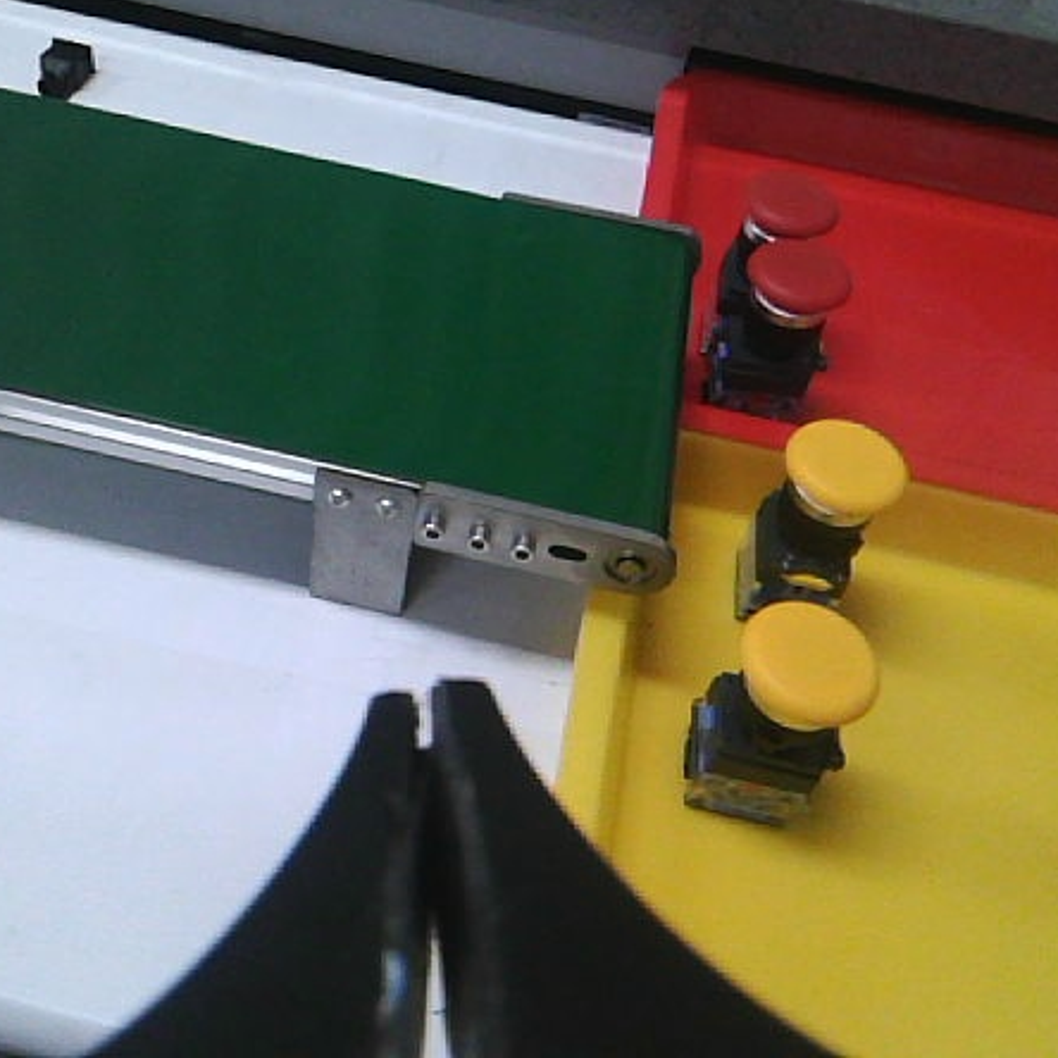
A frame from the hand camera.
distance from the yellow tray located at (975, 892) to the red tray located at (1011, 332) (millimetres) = 275
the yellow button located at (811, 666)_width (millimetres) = 35
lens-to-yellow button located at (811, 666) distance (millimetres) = 319
